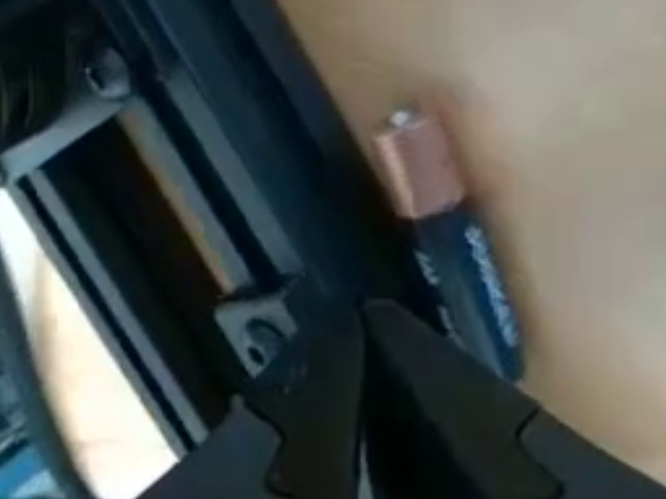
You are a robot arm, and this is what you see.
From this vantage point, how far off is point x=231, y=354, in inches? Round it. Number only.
6
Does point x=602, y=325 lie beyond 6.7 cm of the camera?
yep
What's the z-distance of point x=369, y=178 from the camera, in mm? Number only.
134
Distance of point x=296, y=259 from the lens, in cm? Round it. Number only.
12
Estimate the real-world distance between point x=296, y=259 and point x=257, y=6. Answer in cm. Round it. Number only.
4
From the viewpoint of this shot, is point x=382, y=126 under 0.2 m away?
yep
